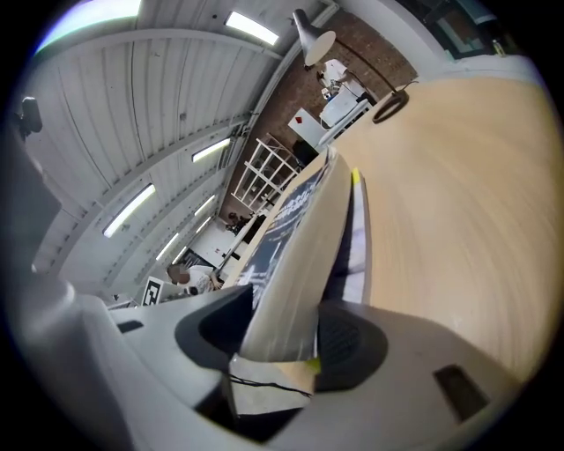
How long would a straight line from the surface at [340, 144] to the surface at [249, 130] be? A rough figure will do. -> 421 cm
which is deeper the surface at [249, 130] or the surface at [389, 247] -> The surface at [249, 130]
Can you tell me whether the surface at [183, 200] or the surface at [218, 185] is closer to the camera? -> The surface at [183, 200]
